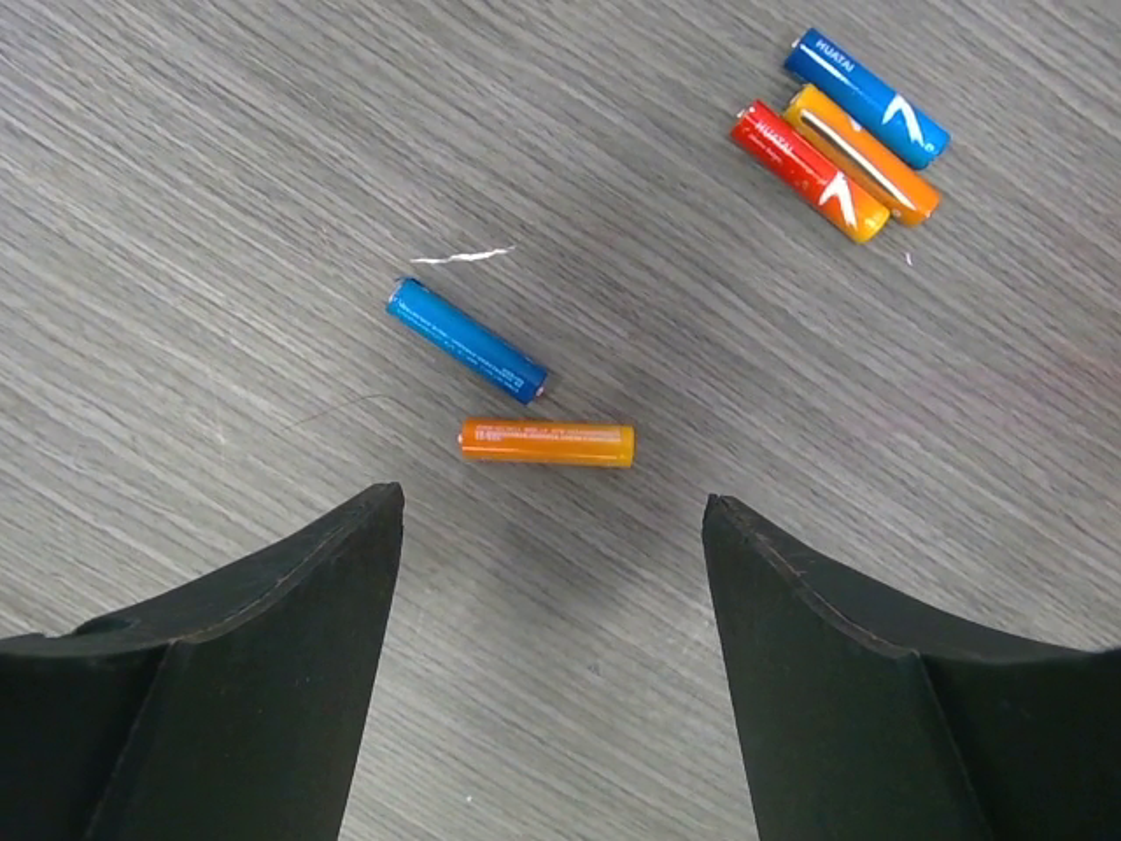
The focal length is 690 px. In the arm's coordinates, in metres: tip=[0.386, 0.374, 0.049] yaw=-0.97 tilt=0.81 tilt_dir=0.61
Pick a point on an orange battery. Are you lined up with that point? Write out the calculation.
Orange battery: at (543, 442)
Spot straight below the gripper: (553, 482)
Gap right in the picture ≈ -0.002 m
Gap up in the picture ≈ 0.011 m
Picture right, in the arm's axes = (cos(yaw), sin(yaw)) = (cos(-0.97), sin(-0.97)) = (0.565, -0.825)
Picture up, in the arm's axes = (-sin(yaw), cos(yaw)) = (0.825, 0.565)
Move = gap right × picture right + gap up × picture up = -0.002 × (0.565, -0.825) + 0.011 × (0.825, 0.565) = (0.008, 0.008) m
Target = tip + move = (0.386, 0.374) + (0.008, 0.008) = (0.394, 0.382) m
Length of the move = √(0.008² + 0.008²) = 0.011 m
Lined up (within 0.02 m)? 0.011 < 0.02, so yes
